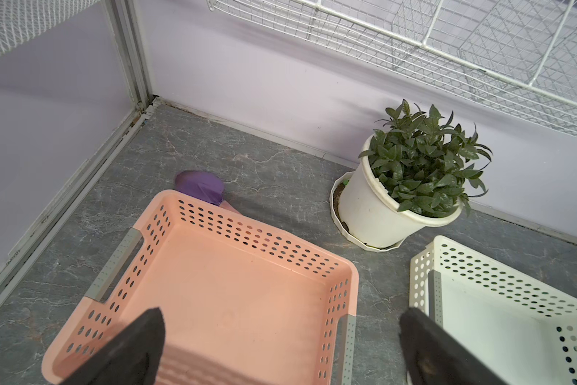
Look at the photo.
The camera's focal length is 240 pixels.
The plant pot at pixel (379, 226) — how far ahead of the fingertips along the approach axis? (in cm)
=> Around 26.2 cm.
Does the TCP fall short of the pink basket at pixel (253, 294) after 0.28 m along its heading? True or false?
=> False.
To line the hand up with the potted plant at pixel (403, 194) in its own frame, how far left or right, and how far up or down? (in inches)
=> Right by 6.8 in / down by 2.9 in.
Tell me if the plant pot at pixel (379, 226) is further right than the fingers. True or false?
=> True.
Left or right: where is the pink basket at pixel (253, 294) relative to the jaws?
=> Left.
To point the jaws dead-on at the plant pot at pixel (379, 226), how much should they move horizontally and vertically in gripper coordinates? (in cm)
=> Right by 16.6 cm / down by 14.7 cm.
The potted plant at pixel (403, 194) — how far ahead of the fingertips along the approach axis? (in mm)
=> Around 228 mm.
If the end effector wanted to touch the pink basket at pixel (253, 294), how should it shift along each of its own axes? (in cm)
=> Left by 3.5 cm / down by 21.8 cm / forward by 19.8 cm.
